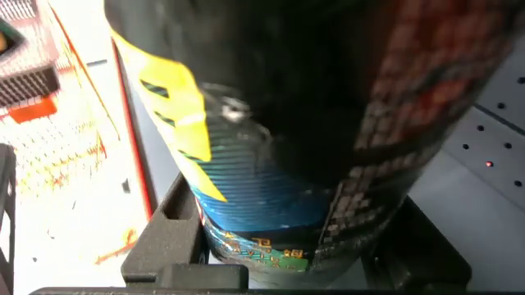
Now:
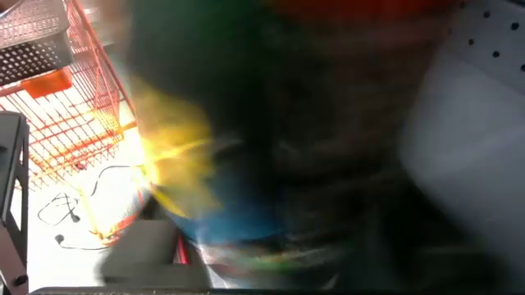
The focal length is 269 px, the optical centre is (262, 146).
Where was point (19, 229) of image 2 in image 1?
[7, 260]
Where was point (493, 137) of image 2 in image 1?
[421, 186]
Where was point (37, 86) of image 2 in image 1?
[22, 112]
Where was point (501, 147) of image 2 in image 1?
[426, 195]
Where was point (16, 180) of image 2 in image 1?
[5, 212]
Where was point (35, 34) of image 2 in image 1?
[25, 65]
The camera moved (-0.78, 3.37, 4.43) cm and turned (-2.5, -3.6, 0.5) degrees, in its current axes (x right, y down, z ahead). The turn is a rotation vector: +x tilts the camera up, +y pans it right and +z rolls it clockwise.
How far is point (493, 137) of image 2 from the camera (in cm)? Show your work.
Same point in image 1: (421, 186)
Lens distortion: small
With the camera's turn undone = (421, 186) rotated by (2.5, 3.6, -0.5) degrees = (444, 174)
Parallax in x = 444 - 493 = -49 px
Pixels from centre = 444 - 262 = 182 px
Depth = (focal length * move right - pixels from centre * move ahead) / parallax = (269 * (-0.78) - 182 * 4.43) / (-49) = (-209.82 - 806.26) / (-49) = -1016.08 / (-49) = 20.7 cm
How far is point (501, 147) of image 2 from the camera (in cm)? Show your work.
Same point in image 1: (426, 195)
Lens distortion: small
With the camera's turn undone = (426, 195) rotated by (2.5, 3.6, -0.5) degrees = (449, 183)
Parallax in x = 449 - 501 = -52 px
Pixels from centre = 449 - 262 = 187 px
Depth = (focal length * move right - pixels from centre * move ahead) / parallax = (269 * (-0.78) - 187 * 4.43) / (-52) = (-209.82 - 828.41) / (-52) = -1038.23 / (-52) = 20.0 cm
